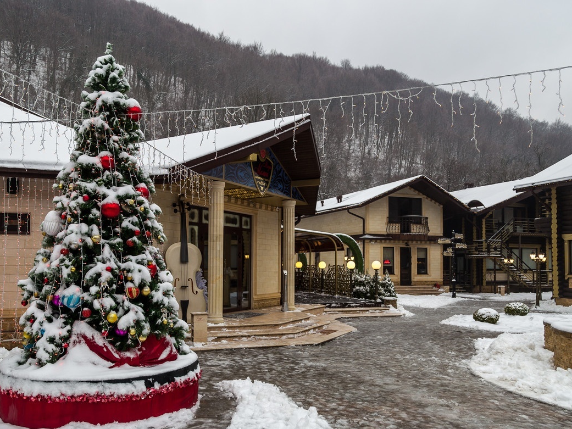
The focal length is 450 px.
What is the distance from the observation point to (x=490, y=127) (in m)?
60.7

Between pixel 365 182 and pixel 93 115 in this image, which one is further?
pixel 365 182

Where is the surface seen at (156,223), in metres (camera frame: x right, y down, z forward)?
(-1.68, 0.12, 5.75)

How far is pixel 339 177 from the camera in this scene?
5208 centimetres

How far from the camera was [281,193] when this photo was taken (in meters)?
14.1

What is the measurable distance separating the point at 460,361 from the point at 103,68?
8391 mm

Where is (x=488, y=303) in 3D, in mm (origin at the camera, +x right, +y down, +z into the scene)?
(10237, 4510, 23407)

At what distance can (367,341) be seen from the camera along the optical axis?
11.4m

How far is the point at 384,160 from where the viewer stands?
6029cm

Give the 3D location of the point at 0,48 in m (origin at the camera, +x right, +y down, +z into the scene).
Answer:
(-18.56, -10.81, 28.17)

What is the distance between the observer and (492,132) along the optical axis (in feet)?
198

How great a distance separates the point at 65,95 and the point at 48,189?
2464cm

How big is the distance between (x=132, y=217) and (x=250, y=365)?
13.5 ft

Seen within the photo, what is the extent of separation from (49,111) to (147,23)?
116 ft

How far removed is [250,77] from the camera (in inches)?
1864

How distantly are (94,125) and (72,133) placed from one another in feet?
19.5

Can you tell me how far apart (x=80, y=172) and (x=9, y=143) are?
224 inches

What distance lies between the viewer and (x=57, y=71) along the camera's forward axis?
32.3 metres

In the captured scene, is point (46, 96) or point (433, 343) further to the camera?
point (46, 96)

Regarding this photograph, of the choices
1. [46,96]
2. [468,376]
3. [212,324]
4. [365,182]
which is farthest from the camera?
[365,182]

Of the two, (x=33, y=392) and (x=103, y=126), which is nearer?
(x=33, y=392)

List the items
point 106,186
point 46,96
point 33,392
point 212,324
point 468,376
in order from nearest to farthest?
point 33,392 → point 106,186 → point 468,376 → point 212,324 → point 46,96

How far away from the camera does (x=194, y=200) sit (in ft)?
40.2
